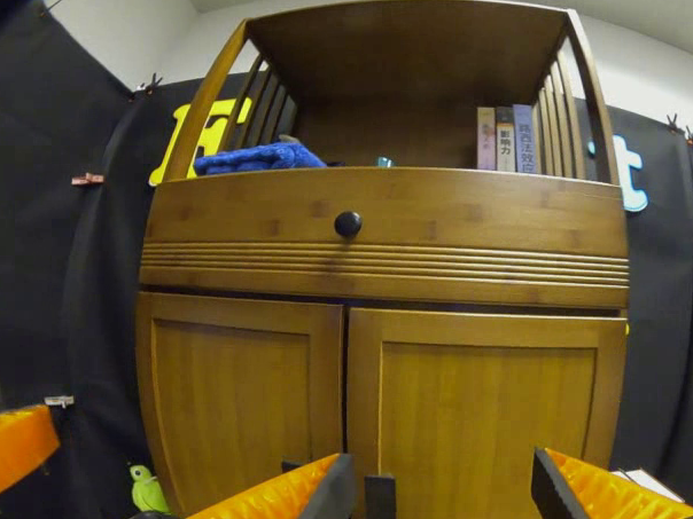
What's the range from the camera to the spot at pixel x=601, y=181?
(A) 16.1 centimeters (B) 33.8 centimeters
B
Depth to the dark handle at pixel x=382, y=518, please.
(A) 28.5 centimeters (B) 5.8 centimeters (C) 9.8 centimeters (D) 16.7 centimeters
A
how far away is the spot at pixel x=300, y=131 from the camera in this shot
(A) 80.0 centimeters (B) 26.6 centimeters (C) 46.1 centimeters (D) 15.3 centimeters
A
Depth reading at the round knob at pixel x=349, y=222?
(A) 59.3 centimeters (B) 33.4 centimeters
B
Tell me if the spot at pixel x=640, y=396 is beyond 48 centimeters from the camera.
(A) No (B) Yes
B
Say how far the dark handle at pixel x=382, y=518 is from the round knob at pixel x=349, y=222.
(A) 33.6 centimeters (B) 7.4 centimeters (C) 72.0 centimeters (D) 15.7 centimeters
A
Which of these two is further from the camera: the blue cloth at pixel x=259, y=158, the spot at pixel x=666, y=449?
(A) the spot at pixel x=666, y=449 (B) the blue cloth at pixel x=259, y=158
A
